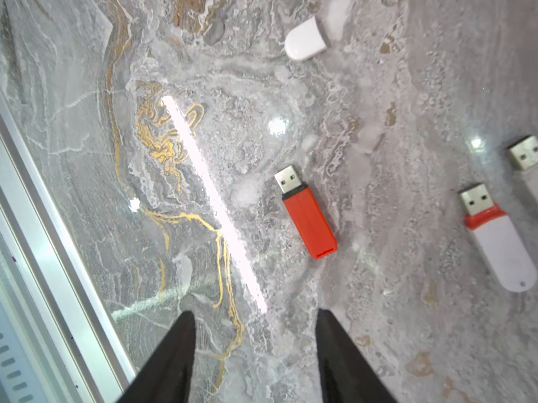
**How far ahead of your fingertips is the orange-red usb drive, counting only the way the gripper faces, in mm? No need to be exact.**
67 millimetres

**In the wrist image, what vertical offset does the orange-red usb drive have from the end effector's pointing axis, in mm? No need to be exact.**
5 millimetres up

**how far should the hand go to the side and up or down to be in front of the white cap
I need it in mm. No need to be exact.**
26 millimetres to the right; 84 millimetres up

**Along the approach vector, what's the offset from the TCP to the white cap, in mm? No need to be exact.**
95 millimetres

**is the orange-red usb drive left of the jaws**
no

